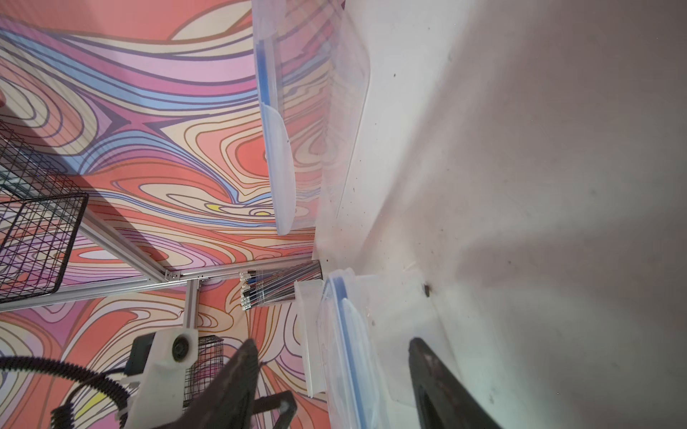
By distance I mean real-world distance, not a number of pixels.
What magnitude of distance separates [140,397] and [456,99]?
0.289m

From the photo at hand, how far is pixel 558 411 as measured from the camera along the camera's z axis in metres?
0.078

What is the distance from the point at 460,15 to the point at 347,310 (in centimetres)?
14.0

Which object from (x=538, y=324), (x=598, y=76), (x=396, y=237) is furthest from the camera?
(x=396, y=237)

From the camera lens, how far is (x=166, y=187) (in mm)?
465

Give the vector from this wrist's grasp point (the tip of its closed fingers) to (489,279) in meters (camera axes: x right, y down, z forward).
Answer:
(0.065, -0.026, 0.005)

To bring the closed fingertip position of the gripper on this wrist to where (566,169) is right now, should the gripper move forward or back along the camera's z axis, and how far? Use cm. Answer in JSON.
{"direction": "back", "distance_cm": 2.6}

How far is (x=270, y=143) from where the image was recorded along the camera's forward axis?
20.7cm

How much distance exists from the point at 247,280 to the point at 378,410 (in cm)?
47.5

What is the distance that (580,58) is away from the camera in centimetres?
6.3

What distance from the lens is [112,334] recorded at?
26.21 inches

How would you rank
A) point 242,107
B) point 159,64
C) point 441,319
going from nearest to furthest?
1. point 441,319
2. point 159,64
3. point 242,107

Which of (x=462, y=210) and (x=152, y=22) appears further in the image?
(x=152, y=22)

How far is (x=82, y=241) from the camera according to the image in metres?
0.546

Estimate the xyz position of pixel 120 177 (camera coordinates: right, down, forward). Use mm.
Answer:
(-376, -61, 427)

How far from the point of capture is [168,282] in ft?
2.377

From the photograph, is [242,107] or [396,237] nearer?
[396,237]

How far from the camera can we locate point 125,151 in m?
0.386

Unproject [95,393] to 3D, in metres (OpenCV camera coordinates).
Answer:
(-0.591, 0.418, 0.599)

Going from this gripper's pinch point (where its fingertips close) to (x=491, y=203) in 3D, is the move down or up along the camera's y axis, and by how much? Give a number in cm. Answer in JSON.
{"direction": "up", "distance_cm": 5.5}

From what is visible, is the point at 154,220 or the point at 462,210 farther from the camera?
the point at 154,220

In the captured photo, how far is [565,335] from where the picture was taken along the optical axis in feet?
0.242

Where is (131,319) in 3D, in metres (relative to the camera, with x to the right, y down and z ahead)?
(-0.576, 0.281, 0.690)

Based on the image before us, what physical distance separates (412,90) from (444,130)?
0.037m

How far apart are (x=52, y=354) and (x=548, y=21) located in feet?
3.434

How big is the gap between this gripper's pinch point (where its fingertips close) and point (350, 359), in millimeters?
37
